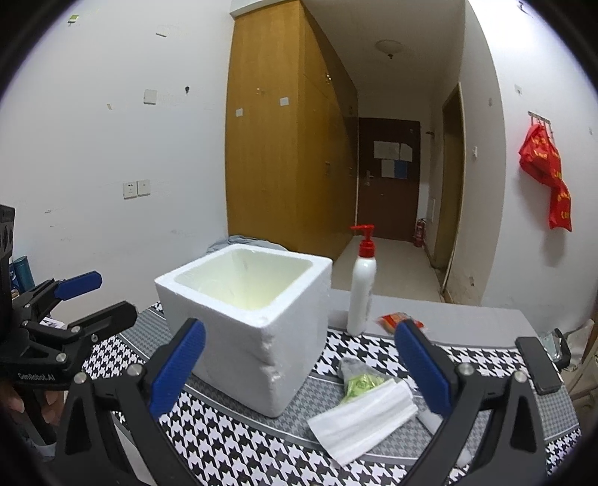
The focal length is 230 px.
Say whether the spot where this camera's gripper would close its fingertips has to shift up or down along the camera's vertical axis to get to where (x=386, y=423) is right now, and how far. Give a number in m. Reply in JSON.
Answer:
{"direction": "down", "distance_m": 0.158}

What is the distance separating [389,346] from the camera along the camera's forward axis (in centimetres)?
36.2

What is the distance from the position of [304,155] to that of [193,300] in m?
1.442

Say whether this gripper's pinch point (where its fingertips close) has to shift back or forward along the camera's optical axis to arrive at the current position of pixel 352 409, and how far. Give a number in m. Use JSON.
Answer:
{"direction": "forward", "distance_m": 0.083}

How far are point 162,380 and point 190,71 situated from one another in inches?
66.17

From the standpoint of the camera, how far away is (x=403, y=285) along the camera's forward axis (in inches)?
84.70

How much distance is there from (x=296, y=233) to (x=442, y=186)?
1.997m

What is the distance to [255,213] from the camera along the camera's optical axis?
1.602m

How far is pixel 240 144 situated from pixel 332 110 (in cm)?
106.3

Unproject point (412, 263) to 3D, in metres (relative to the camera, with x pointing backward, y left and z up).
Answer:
(-2.684, -1.451, -0.115)

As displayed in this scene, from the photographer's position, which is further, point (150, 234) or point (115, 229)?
point (150, 234)

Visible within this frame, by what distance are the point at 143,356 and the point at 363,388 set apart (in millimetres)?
365

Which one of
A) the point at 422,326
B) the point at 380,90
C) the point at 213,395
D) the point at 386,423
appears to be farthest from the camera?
the point at 380,90

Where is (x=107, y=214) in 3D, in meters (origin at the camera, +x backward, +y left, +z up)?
(-0.807, 0.930, 0.192)

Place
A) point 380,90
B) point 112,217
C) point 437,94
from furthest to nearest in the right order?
point 380,90 → point 437,94 → point 112,217

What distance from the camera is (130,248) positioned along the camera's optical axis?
963 mm

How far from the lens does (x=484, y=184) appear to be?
111.5 cm

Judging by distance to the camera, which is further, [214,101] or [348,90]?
[348,90]

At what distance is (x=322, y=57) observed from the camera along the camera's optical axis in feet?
4.885

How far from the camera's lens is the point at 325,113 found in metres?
1.744

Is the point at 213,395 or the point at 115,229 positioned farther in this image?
the point at 115,229

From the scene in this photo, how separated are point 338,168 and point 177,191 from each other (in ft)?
5.687

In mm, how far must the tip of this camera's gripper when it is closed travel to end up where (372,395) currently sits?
178

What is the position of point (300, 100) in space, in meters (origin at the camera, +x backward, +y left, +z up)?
(-1.252, -0.008, 1.008)

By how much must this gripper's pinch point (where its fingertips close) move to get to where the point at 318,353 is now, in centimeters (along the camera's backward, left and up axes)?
(-20.5, -2.9, -11.9)

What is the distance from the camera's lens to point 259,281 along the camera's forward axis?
37.5cm

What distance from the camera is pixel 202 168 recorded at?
136.1cm
